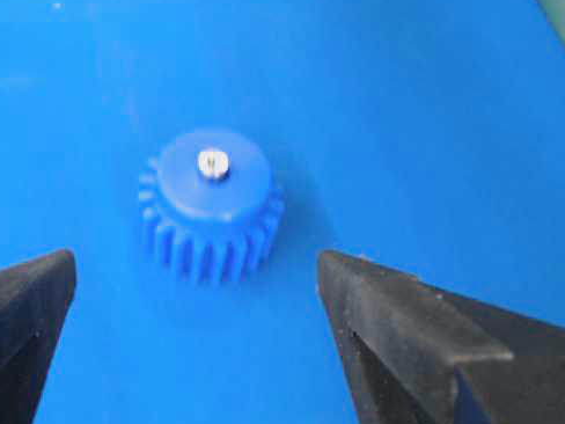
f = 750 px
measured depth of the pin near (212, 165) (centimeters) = 31
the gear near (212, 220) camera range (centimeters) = 30
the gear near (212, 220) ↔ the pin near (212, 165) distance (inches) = 1
